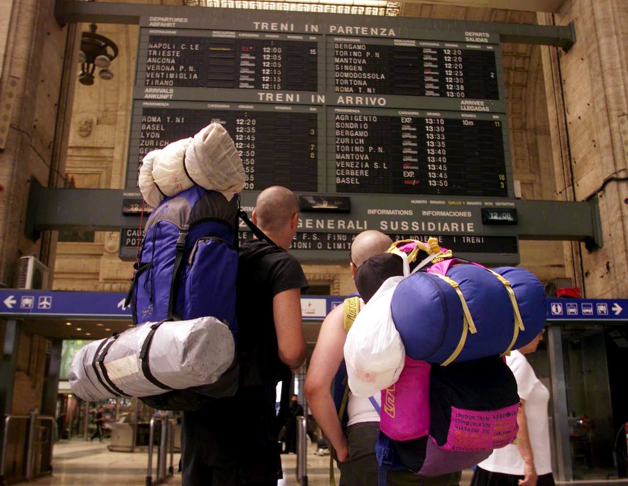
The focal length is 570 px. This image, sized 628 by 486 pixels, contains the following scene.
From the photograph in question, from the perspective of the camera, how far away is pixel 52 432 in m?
8.84

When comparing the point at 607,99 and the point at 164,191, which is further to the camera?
the point at 607,99

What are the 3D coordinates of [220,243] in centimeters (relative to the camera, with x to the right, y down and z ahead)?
(-30, 0, 183)

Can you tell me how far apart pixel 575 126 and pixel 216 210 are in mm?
8424

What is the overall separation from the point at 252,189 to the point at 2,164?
321 centimetres

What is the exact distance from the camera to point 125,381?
1.69 meters

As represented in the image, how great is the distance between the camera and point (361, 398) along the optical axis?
2.14 m

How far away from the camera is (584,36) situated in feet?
28.4

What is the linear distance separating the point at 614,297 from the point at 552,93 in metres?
3.63

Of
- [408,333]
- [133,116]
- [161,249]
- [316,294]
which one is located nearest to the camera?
[408,333]

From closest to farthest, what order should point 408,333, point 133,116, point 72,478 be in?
point 408,333 < point 133,116 < point 72,478

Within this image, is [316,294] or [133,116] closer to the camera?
[133,116]

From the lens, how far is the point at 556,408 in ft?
25.7

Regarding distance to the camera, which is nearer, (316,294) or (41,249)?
(41,249)

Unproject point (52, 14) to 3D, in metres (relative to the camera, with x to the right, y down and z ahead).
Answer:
(-3.77, -3.29, 8.20)

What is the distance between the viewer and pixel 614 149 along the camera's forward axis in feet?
26.3

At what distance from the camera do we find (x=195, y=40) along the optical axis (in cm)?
750

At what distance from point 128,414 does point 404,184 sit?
1318cm

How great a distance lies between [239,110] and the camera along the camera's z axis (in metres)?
7.25

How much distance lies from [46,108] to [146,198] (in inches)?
280

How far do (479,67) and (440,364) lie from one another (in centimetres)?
711

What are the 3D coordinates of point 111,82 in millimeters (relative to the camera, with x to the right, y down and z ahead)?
(-6617, -5229, 18516)

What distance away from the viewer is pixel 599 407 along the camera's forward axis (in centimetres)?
825
